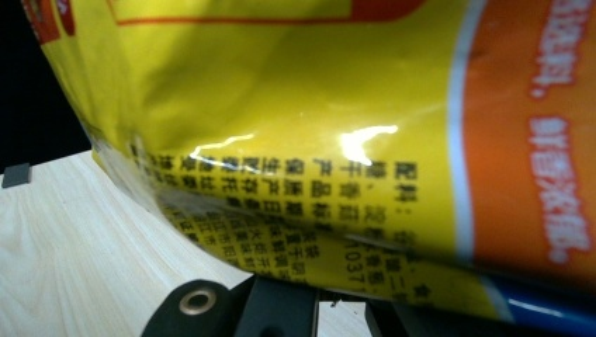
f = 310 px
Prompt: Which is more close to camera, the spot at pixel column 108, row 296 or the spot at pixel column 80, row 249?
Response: Pretty sure it's the spot at pixel column 108, row 296.

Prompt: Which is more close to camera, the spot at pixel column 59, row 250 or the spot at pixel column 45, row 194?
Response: Pretty sure it's the spot at pixel column 59, row 250.

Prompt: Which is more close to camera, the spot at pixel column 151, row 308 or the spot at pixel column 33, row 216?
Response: Pretty sure it's the spot at pixel column 151, row 308.

